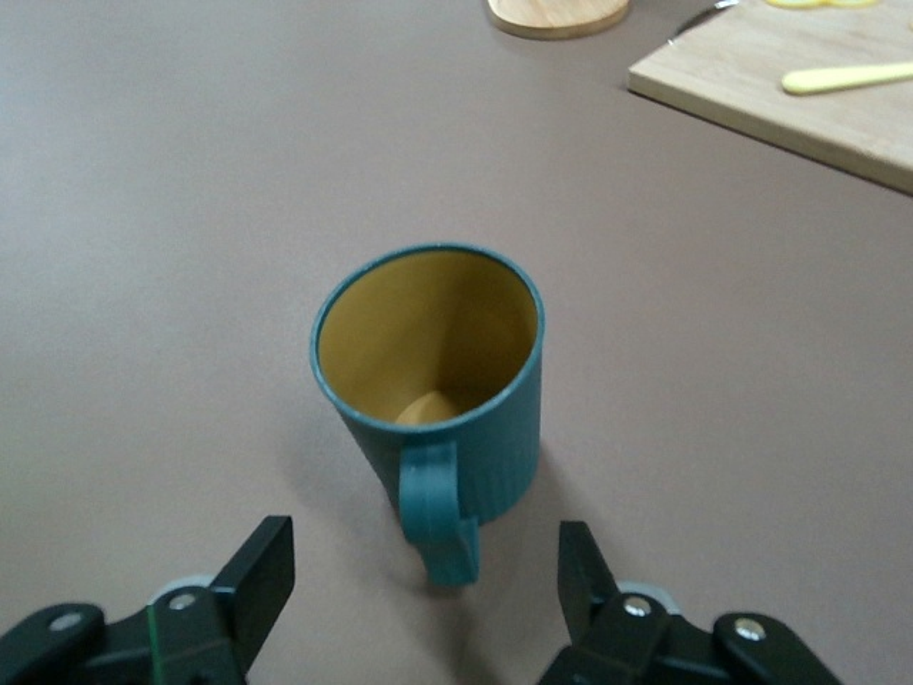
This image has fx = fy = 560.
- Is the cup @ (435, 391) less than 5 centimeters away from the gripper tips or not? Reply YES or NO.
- NO.
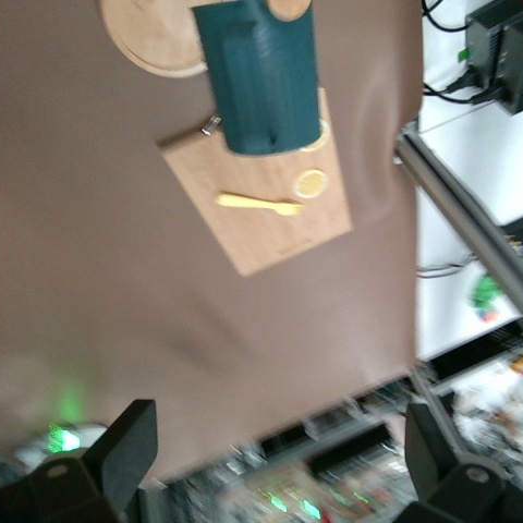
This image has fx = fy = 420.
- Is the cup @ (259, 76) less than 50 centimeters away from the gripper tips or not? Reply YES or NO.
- YES.
